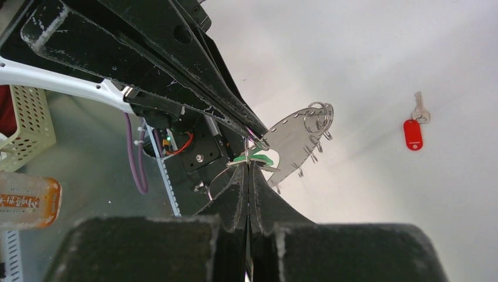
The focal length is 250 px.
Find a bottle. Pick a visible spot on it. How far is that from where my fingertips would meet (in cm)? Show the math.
Where the fingertips would meet: at (248, 169), depth ≈ 14.9 cm
Bottle: at (30, 193), depth ≈ 44.4 cm
Forward = object depth - fingertip depth = 44.4 - 14.9 = 29.5 cm
Right of the fingertips ≈ -39.0 cm
Down from the fingertips ≈ 7.6 cm
Straight-line distance = √(forward² + right² + down²) = √(29.5² + (-39.0)² + 7.6²) = 49.5 cm
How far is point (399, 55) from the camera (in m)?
0.42
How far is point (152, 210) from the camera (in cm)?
44.9
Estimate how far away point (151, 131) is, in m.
0.50
